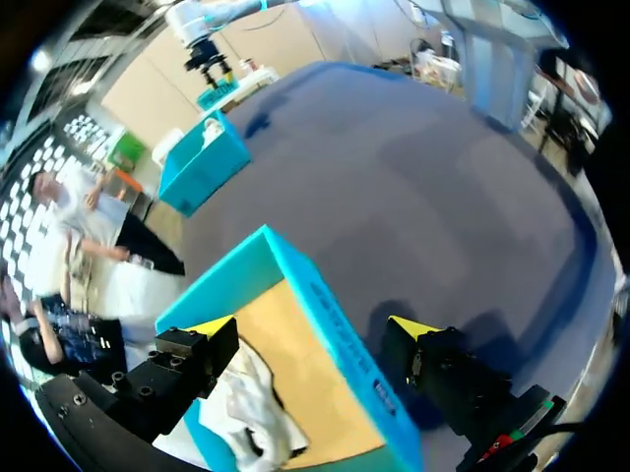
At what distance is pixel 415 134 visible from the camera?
0.409m

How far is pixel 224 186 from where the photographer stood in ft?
1.977

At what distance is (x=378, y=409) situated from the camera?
0.149 metres

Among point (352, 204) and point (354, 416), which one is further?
point (352, 204)

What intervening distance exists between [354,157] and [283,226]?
0.743 feet

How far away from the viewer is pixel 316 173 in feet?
1.536

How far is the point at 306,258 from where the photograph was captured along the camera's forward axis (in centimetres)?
36.4

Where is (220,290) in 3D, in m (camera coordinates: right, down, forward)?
(-0.152, 0.082, 0.314)

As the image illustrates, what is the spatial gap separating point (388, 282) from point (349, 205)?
0.553 feet

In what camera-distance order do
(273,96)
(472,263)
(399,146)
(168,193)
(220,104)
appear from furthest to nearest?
(220,104) > (273,96) > (168,193) > (399,146) > (472,263)

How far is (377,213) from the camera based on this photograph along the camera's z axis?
0.368m

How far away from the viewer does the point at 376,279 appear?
32.2cm

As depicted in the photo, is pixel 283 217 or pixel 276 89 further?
pixel 276 89

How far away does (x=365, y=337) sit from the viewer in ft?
0.950

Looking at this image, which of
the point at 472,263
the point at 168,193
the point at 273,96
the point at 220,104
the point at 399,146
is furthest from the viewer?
the point at 220,104

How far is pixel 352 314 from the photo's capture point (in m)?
0.313

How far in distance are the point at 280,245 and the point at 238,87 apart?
1912 millimetres

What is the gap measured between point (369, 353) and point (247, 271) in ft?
0.748

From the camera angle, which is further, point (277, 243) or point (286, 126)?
point (286, 126)

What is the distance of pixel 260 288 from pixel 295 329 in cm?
10.0

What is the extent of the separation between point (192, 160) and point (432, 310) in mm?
668

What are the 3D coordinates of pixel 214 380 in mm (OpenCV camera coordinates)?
(-47, 66, 74)

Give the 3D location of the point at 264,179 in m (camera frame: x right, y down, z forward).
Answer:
(-0.131, -0.166, 0.533)
